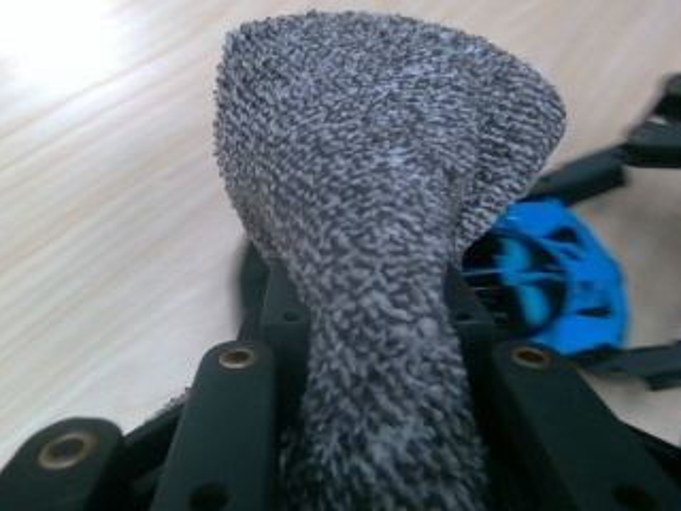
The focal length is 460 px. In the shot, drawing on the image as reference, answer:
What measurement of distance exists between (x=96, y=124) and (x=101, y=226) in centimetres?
5.1

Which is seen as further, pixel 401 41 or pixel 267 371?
pixel 401 41

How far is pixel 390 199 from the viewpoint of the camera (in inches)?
3.21

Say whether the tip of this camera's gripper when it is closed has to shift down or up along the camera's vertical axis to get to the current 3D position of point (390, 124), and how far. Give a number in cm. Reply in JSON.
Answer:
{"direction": "up", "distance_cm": 3.3}

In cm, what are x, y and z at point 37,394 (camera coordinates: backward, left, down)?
(-14.6, 10.0, 4.6)

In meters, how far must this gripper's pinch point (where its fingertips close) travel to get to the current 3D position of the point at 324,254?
0.04

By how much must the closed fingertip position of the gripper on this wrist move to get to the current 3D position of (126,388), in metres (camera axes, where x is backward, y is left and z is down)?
(-0.038, 0.075, 0.038)

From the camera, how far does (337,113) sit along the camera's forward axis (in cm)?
9.3

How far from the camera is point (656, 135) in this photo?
0.18 meters

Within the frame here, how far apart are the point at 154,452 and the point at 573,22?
0.32 meters

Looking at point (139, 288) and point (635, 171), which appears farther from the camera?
point (635, 171)

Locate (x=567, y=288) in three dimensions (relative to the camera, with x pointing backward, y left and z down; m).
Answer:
(-0.172, -0.082, 0.012)

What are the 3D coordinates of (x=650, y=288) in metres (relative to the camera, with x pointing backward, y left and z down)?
(-0.210, -0.136, 0.015)

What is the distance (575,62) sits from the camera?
0.27 metres

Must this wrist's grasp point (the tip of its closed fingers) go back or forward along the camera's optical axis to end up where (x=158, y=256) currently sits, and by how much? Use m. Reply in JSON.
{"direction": "forward", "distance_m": 0.060}

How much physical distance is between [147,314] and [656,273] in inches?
8.57

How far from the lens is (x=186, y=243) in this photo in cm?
17.8

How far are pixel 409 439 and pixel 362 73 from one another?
0.07m

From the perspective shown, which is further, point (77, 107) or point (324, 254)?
point (77, 107)

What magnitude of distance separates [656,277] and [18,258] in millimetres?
265

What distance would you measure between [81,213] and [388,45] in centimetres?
13.6

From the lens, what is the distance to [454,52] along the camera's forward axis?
10.5 centimetres

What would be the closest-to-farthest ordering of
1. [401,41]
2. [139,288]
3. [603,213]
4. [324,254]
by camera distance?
[324,254] → [401,41] → [139,288] → [603,213]

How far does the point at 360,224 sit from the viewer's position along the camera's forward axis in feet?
0.26

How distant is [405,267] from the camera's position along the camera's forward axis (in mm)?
75

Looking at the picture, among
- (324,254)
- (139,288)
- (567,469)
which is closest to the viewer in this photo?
(567,469)

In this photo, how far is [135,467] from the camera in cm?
6.2
